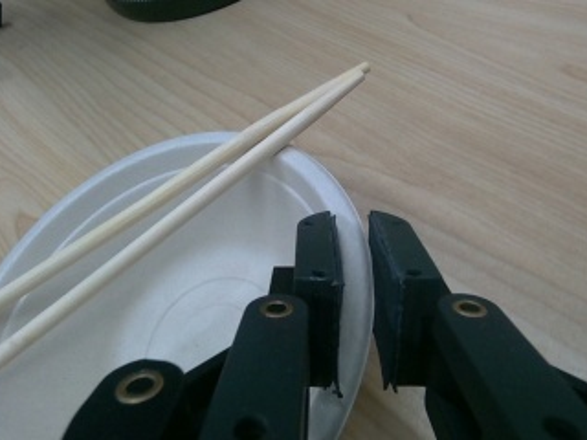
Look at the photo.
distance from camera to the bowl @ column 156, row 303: 159 mm
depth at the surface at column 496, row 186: 159 mm
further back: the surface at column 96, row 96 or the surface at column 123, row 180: the surface at column 96, row 96
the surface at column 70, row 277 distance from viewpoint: 146 mm
